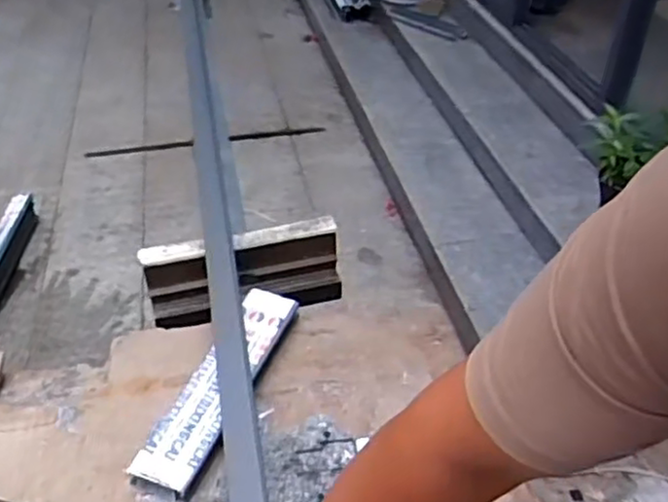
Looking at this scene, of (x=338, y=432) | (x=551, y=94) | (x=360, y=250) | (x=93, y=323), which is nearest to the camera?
(x=338, y=432)

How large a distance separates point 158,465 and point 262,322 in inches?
10.43

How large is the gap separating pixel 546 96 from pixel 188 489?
239.7cm

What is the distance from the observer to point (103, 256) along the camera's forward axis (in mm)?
2388

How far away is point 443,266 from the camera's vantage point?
2169 millimetres

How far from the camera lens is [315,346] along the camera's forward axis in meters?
1.039

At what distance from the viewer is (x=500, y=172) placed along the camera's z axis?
257.3 centimetres

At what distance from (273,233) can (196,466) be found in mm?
416

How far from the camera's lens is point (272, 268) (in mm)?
1156

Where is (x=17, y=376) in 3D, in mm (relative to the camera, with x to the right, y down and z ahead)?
(-452, 180, 1025)

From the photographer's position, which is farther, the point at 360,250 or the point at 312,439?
the point at 360,250

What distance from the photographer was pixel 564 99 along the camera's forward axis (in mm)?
2743

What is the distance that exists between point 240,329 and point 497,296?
1.140 m

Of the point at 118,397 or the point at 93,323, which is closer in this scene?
the point at 118,397

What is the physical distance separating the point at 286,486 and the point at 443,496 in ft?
1.353

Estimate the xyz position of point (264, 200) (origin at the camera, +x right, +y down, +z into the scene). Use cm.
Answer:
(-26.4, -19.2, 271.4)

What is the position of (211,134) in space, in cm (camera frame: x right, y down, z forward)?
(-19.7, -18.7, 114.1)

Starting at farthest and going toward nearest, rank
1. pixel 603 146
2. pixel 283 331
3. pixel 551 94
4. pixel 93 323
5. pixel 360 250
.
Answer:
pixel 551 94, pixel 360 250, pixel 93 323, pixel 603 146, pixel 283 331

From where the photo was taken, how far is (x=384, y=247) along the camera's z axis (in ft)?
8.134

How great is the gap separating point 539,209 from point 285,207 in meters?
0.960

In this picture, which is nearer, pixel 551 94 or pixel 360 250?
pixel 360 250

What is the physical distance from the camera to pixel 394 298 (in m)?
2.303

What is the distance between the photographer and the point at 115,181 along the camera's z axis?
282.4 centimetres
